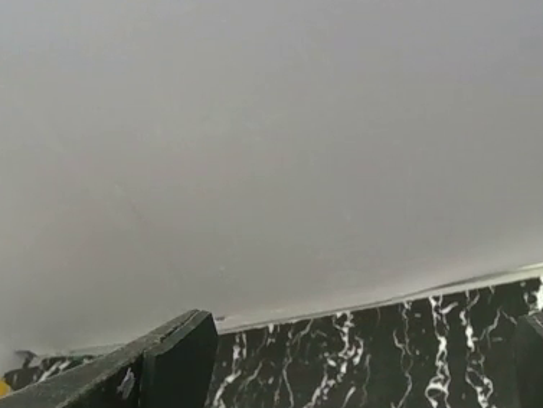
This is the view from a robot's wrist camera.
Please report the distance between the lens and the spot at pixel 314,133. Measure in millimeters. Estimated at 672mm.
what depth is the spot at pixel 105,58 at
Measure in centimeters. Looks like 67.5cm.
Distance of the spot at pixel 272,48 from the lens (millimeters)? 619mm or so.
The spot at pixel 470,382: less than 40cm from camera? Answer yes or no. no
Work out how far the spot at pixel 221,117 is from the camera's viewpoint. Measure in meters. Depth: 0.688m.
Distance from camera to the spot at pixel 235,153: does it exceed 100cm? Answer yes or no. no
